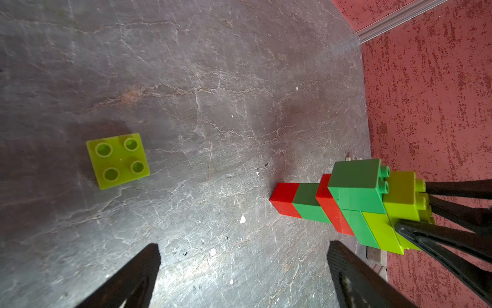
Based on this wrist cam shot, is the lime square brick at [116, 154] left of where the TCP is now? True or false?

True

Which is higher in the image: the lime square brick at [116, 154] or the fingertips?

The lime square brick at [116, 154]

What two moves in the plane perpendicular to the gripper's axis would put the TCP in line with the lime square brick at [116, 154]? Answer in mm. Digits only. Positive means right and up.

(-89, 32)

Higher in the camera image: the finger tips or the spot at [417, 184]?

The spot at [417, 184]

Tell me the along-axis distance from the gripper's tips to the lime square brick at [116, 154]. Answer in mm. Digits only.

45

